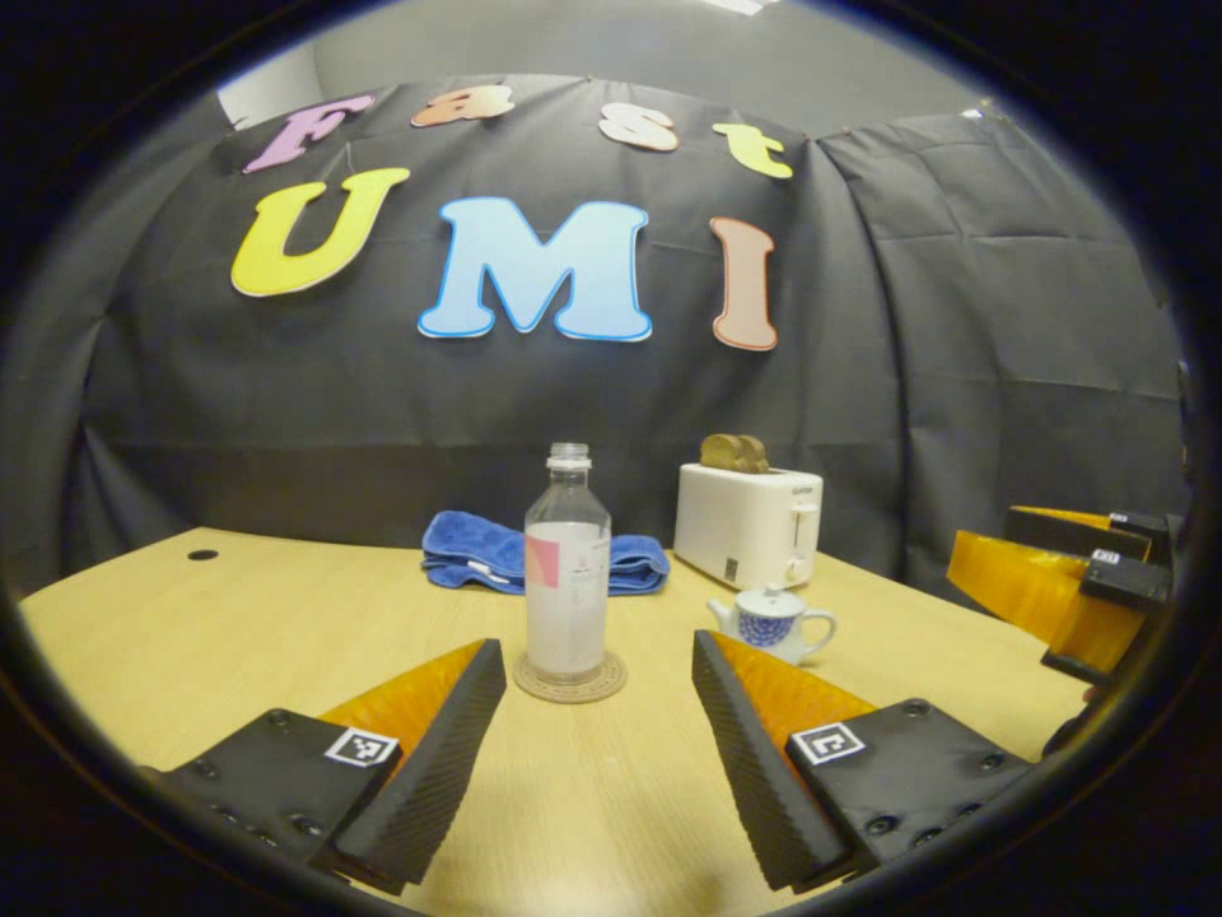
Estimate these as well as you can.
Before I do anything, I need to know how wide the bottle is. I need it in meters. Use a full sentence.
The breadth of the bottle is about 0.057 meters.
Next, the distance between the bottle at pixel 568,520 and the round cork coaster at pixel 602,683. I need it in meters. Use a full sentence.
Taking depth into account, the bottle at pixel 568,520 and the round cork coaster at pixel 602,683 are 0.163 meters apart.
